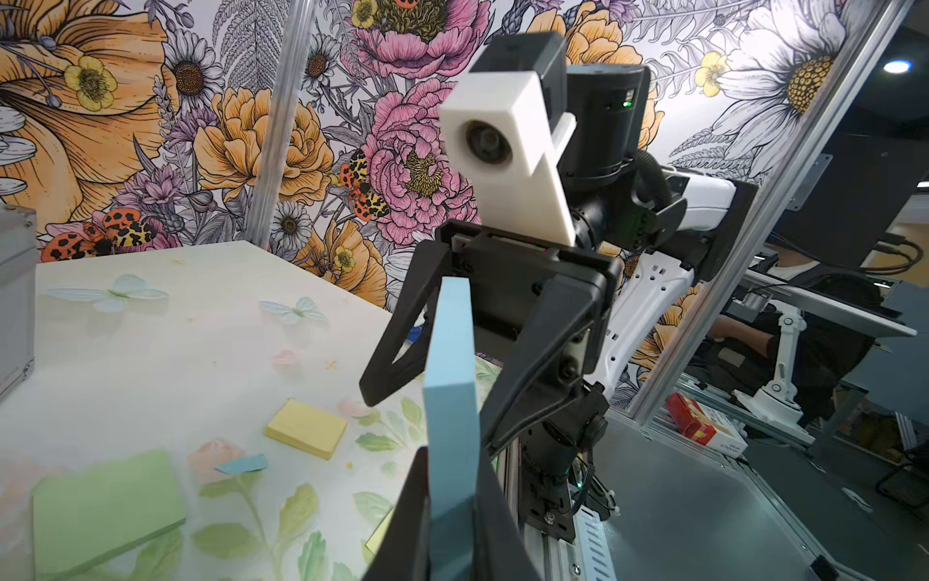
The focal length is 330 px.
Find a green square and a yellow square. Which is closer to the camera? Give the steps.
Green square: pixel (104, 509), depth ≈ 25.1 cm
Yellow square: pixel (301, 426), depth ≈ 37.9 cm
Depths: 25.1 < 37.9
Closer: green square
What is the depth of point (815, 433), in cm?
101.2
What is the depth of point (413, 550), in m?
0.060
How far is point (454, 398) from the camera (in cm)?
6.9
